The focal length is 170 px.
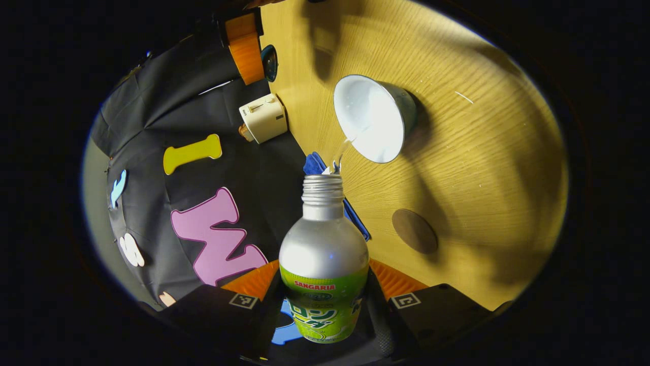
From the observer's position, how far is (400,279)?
8.5 centimetres

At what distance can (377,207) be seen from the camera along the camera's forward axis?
1.118ft

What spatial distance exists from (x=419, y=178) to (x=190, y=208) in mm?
632

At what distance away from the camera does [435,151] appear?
0.133 metres

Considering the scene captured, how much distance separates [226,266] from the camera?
36.3 centimetres

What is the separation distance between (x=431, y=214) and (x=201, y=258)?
600 millimetres

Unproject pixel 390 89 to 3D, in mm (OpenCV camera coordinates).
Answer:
(51, -84, 95)

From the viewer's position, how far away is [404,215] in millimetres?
251

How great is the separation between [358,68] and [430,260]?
1.239 ft

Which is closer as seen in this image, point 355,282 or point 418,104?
point 355,282

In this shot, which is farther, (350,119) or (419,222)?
(419,222)

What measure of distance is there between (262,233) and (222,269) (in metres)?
0.196

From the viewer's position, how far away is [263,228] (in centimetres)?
45.5

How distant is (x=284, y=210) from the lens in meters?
0.502

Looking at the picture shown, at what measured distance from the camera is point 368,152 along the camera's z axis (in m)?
0.149

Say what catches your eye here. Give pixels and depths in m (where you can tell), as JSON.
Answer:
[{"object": "water bottle", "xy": [324, 259]}, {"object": "coaster", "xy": [414, 231], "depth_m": 0.242}, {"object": "teacup", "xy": [375, 118], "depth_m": 0.134}]

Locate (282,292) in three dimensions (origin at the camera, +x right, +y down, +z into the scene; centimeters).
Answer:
(-3.0, 8.9, 9.2)

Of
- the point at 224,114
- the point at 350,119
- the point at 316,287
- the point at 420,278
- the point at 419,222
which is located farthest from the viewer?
the point at 224,114
